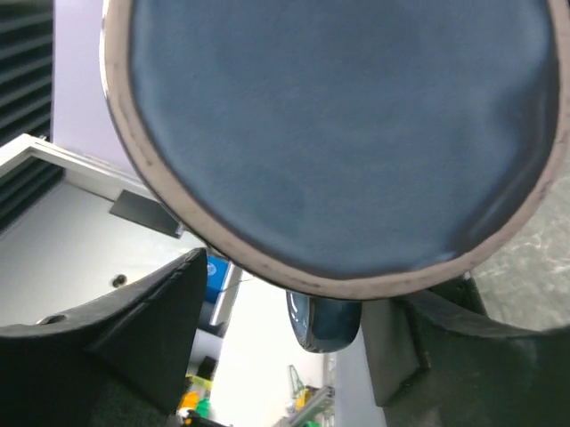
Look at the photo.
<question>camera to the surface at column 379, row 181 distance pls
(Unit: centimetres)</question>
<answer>6.6 centimetres</answer>
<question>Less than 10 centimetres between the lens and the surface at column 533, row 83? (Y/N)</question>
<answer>Y</answer>
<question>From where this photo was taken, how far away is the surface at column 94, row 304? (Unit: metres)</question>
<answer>0.086 metres</answer>
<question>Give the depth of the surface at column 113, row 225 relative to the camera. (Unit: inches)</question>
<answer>124.9 inches</answer>
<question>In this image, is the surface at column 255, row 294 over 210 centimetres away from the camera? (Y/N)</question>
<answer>Y</answer>
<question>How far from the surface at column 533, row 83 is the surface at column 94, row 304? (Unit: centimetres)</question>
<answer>11.1 centimetres</answer>
